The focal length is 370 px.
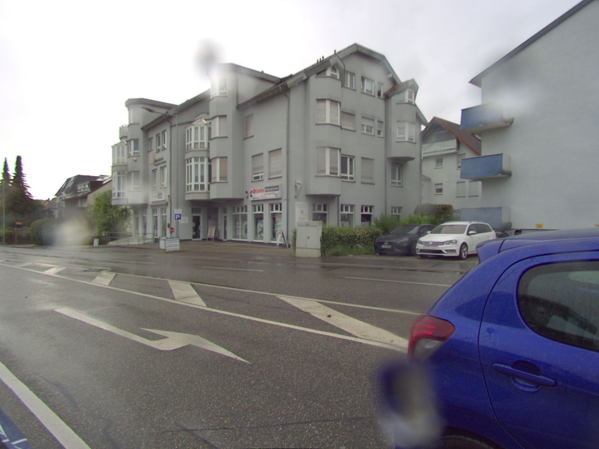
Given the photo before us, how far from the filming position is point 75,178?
70215 mm

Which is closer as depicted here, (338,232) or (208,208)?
(338,232)

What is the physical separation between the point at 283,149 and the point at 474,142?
86.2 feet

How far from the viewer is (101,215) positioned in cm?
3928

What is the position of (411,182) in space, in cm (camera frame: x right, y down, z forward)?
(877, -326, 2971)

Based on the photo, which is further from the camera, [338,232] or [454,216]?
[454,216]

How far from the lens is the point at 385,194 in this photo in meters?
27.6

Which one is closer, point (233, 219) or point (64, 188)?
point (233, 219)

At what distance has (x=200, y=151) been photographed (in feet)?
88.0

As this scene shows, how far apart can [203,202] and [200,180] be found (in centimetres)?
306

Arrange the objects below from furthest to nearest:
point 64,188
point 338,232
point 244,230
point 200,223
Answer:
point 64,188 → point 200,223 → point 244,230 → point 338,232

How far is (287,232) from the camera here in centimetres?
2194

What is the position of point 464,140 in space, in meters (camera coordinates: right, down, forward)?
(16.66, -8.26, 38.35)

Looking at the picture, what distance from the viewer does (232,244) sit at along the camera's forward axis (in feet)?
87.1

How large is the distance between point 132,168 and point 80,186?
36976mm

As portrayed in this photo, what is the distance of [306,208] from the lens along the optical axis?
22701 mm

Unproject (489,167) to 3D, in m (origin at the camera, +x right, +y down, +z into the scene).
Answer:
(9.77, -2.88, 19.64)

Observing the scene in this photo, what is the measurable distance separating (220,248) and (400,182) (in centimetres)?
1472

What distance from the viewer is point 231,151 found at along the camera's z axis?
25370 mm

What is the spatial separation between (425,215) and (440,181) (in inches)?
616

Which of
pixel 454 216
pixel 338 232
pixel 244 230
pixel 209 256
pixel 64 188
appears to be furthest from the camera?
pixel 64 188

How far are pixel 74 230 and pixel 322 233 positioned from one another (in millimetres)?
38081

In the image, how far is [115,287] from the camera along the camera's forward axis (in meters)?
9.41
